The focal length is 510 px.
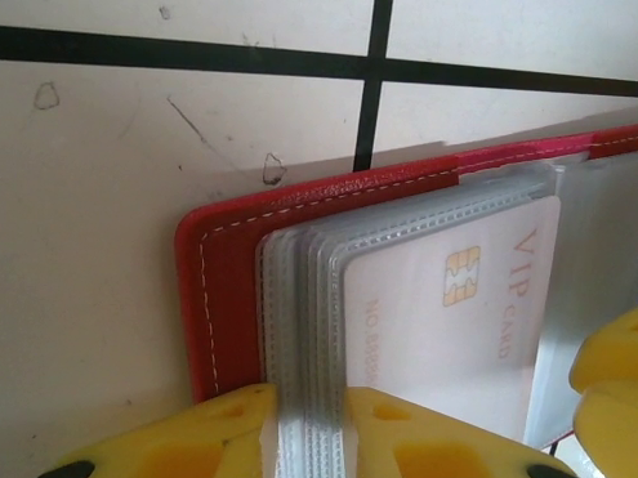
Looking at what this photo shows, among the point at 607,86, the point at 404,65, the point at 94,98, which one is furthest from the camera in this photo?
the point at 607,86

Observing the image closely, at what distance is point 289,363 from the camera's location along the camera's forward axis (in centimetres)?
9.1

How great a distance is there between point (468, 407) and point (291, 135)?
0.08 m

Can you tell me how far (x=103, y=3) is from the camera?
0.206 feet

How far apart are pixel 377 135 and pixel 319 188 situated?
0.02 meters

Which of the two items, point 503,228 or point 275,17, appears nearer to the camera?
point 275,17

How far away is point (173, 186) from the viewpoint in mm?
77

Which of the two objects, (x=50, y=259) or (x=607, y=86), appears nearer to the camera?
(x=50, y=259)

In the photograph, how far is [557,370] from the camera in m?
0.15

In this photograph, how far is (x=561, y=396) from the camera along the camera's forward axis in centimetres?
15.3

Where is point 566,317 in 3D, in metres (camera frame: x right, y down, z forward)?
(0.067, 0.021, 0.141)

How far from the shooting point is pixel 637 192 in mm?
142

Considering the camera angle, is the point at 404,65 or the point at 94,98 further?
the point at 404,65

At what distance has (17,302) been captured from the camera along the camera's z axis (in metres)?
0.07

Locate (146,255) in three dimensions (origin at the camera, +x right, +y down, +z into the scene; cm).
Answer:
(-2.7, 0.3, 7.8)

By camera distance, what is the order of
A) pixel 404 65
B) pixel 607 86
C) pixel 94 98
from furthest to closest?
pixel 607 86 → pixel 404 65 → pixel 94 98

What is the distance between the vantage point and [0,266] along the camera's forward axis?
6.8 cm

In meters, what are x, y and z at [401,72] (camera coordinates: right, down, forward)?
(0.015, -0.030, 0.091)

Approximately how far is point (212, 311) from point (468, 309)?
0.174ft

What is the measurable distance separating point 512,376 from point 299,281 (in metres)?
0.07

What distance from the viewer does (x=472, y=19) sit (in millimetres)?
95

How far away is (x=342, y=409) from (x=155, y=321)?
36mm

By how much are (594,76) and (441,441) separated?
96 millimetres
